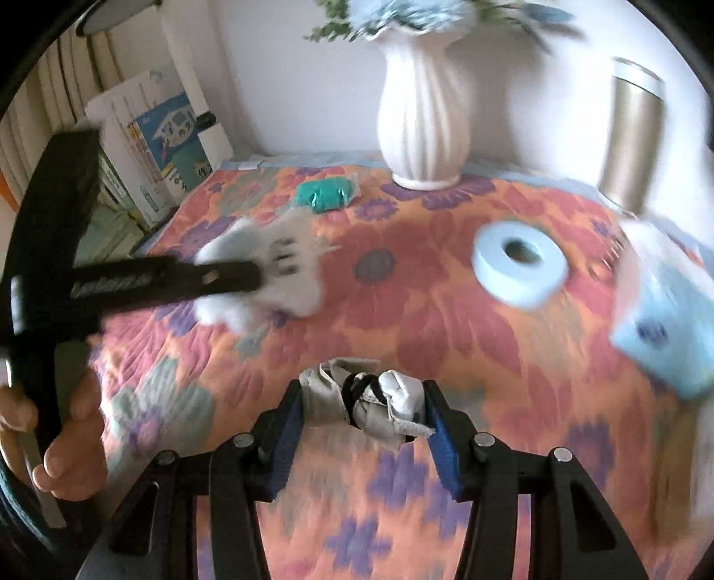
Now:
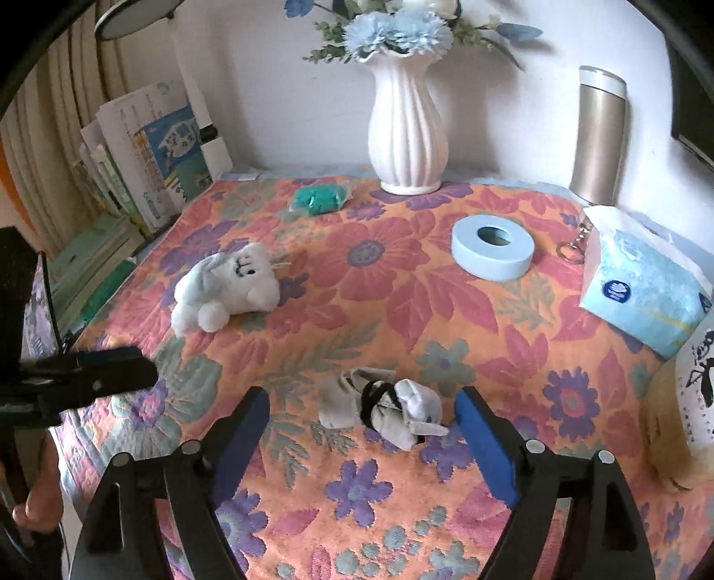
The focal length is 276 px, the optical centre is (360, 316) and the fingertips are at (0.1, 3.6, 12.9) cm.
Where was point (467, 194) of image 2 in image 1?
[489, 192]
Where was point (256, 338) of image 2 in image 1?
[251, 367]
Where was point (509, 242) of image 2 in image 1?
[537, 257]
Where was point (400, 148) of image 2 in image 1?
[415, 137]
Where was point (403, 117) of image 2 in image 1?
[418, 102]
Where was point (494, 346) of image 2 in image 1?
[516, 392]
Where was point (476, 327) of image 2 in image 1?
[497, 367]
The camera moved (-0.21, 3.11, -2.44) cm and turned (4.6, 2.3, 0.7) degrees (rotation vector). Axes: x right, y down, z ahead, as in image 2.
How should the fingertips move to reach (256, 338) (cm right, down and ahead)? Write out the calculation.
Same point in image 1: (251, 367)
Lens distortion: small
With the camera's turn undone = (251, 367) rotated by (-4.6, -2.3, -0.7) degrees = (237, 393)
Disparity in y = 393 - 338 = 55 px
Pixels from centre = 393 - 316 = 77 px
Depth = (focal length * move down - pixels from centre * move ahead) / disparity = (276 * 3.11 - 77 * (-2.44)) / 55 = (858.36 - (-187.88)) / 55 = 1046.24 / 55 = 19.0 cm
Right of the camera ~ -7.5 cm
Down from the camera ~ 1.6 cm
From the fingertips = (right, down, depth) - fingertips = (-7.5, 1.6, 19.0) - (0.1, 3.6, 12.9) = (-7.6, -2.0, 6.1) cm
Would closing now pinch that exact spot? no
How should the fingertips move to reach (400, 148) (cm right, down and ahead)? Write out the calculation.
Same point in image 1: (415, 137)
Lens distortion: large, but it has little effect on this depth
With the camera's turn undone = (415, 137) rotated by (-4.6, -2.3, -0.7) degrees = (399, 168)
Disparity in y = 168 - 148 = 20 px
Pixels from centre = 168 - 316 = -148 px
Depth = (focal length * move down - pixels from centre * move ahead) / disparity = (276 * 3.11 - (-148) * (-2.44)) / 20 = (858.36 - 361.12) / 20 = 497.24 / 20 = 24.9 cm
Right of the camera ~ 4.3 cm
Down from the camera ~ -17.7 cm
From the fingertips = (right, down, depth) - fingertips = (4.3, -17.7, 24.9) - (0.1, 3.6, 12.9) = (4.2, -21.3, 12.0) cm
Would closing now pinch that exact spot? no
